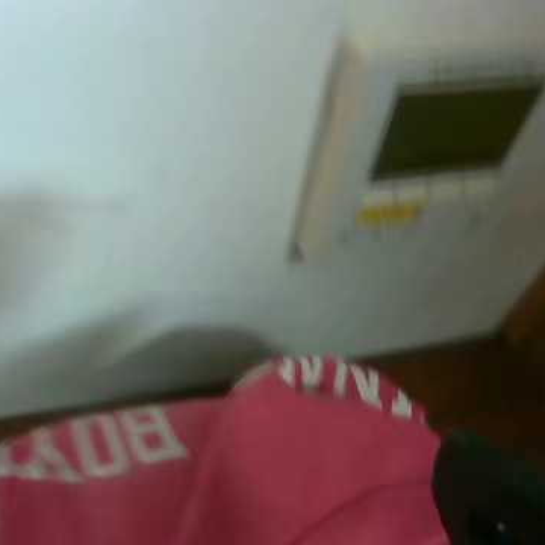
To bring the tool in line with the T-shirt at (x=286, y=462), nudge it right.
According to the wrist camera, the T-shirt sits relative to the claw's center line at 9.6cm down.
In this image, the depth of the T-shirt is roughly 21.6cm.
